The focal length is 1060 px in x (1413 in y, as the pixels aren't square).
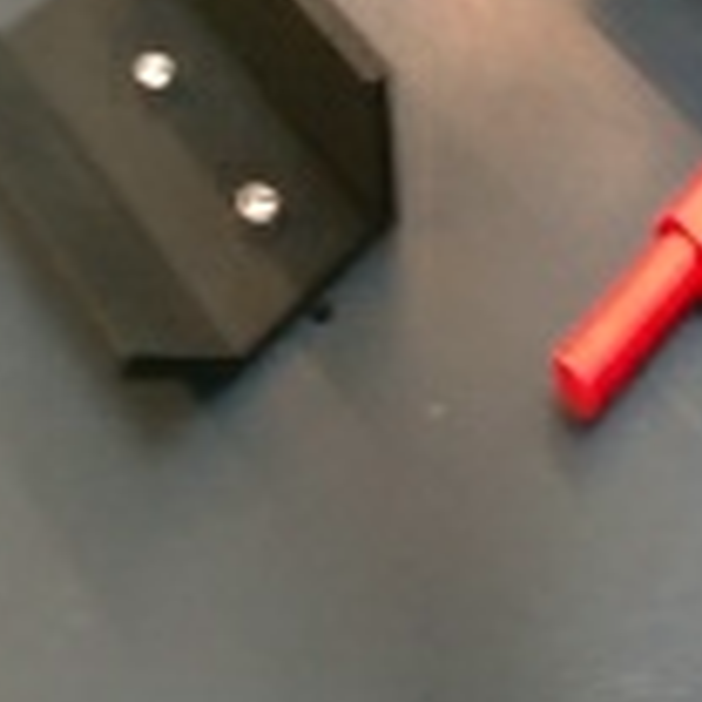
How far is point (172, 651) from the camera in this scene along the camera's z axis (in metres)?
0.27

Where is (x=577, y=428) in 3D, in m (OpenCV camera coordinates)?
(0.061, 0.016, 0.276)

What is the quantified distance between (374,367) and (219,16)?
0.331 ft

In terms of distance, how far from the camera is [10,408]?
29.7cm

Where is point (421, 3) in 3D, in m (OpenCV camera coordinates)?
(0.023, -0.085, 0.340)

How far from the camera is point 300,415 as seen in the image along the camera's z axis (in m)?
0.29

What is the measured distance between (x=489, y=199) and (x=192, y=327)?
0.09 meters

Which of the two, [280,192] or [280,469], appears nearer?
[280,469]

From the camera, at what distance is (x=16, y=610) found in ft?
0.90

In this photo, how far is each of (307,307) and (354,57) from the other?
0.185 feet

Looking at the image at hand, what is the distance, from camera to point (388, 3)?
1.120 ft

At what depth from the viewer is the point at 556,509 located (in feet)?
0.88

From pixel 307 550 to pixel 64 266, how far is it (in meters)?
0.08

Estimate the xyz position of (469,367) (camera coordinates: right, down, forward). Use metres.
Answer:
(0.033, 0.003, 0.287)

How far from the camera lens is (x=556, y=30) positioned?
33.1cm

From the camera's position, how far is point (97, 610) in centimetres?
27.2

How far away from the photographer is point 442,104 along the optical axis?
0.32 meters

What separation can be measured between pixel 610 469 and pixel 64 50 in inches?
7.55

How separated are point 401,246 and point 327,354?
33 mm
